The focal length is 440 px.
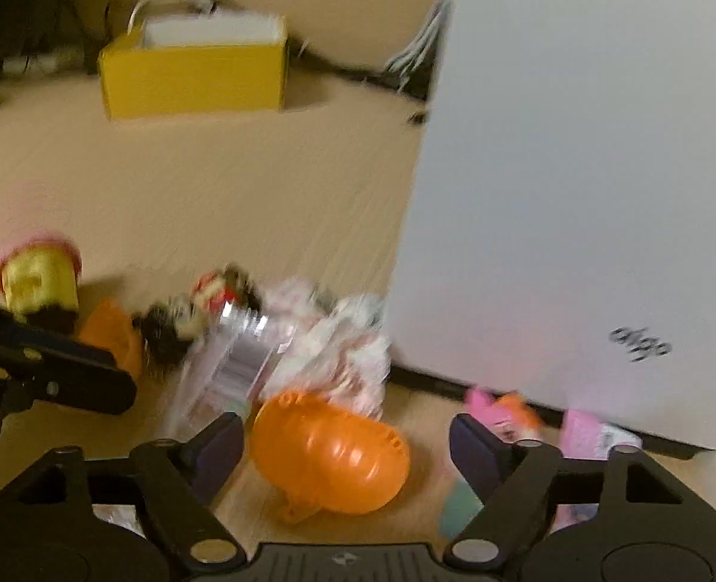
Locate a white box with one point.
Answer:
(608, 152)

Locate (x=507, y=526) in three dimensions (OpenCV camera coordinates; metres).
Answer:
(0.024, 0.037, 0.060)

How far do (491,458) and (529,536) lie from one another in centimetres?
3.7

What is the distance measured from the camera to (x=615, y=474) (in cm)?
7.2

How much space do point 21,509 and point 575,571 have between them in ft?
0.290

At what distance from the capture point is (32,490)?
2.41 inches

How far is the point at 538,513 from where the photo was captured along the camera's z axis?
6.6 centimetres

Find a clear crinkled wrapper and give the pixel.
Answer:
(245,361)

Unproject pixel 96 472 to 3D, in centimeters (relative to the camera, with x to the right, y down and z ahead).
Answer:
(-5.3, 3.6, 7.3)

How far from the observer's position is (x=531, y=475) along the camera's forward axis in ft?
0.253

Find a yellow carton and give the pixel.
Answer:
(194, 72)

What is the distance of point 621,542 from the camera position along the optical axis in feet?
0.165

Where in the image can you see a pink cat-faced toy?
[504,414]

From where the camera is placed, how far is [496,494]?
0.232 feet

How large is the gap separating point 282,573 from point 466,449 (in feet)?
0.241

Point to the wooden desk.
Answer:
[197, 194]

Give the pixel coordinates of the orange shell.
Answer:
(331, 453)

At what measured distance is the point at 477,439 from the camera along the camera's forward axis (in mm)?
107

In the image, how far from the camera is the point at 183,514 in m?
0.062
